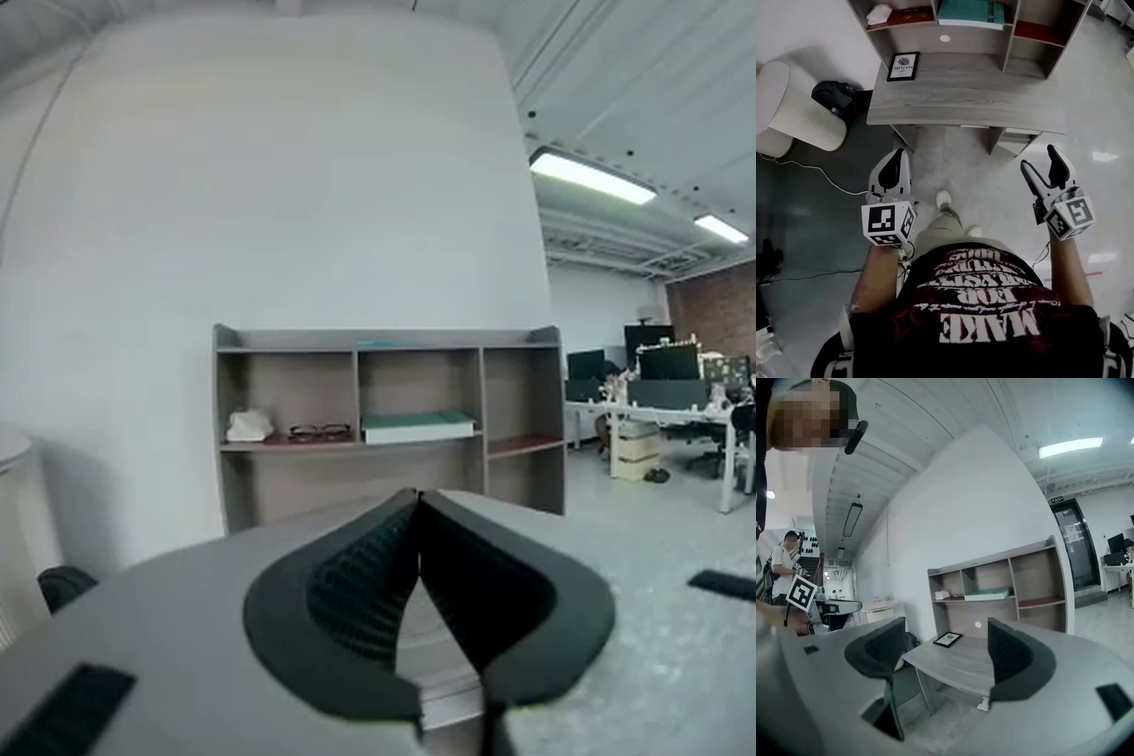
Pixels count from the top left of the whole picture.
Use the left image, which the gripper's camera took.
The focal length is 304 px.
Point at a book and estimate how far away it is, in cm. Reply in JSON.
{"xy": [421, 429], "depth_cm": 63.4}
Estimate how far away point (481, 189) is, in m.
0.935
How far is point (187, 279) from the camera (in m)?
0.697
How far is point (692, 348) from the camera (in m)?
1.877
